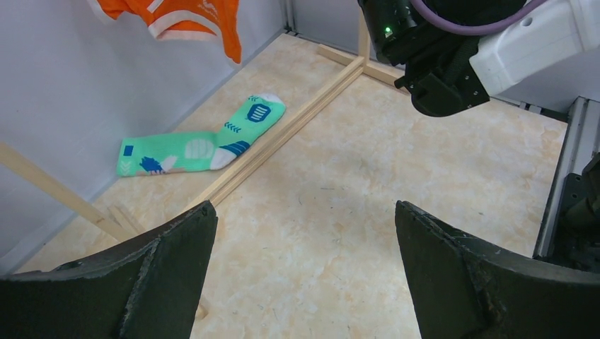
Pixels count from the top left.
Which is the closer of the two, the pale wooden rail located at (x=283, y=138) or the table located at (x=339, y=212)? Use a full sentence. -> For the pale wooden rail located at (x=283, y=138) versus the table located at (x=339, y=212), closer to the camera is the table.
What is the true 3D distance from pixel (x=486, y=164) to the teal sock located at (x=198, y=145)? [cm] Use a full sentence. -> In the real scene, pixel (x=486, y=164) and the teal sock located at (x=198, y=145) are separated by 55.1cm, point to point.
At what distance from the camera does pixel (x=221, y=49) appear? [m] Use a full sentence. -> Relative to the camera, pixel (x=221, y=49) sits at a depth of 0.737m.
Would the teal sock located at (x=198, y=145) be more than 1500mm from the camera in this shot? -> No
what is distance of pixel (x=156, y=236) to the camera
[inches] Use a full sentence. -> From the viewpoint of this photo, pixel (x=156, y=236) is 3.8in away.
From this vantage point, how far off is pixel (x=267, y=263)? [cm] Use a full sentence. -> The camera is separated from pixel (x=267, y=263) by 49.0cm.
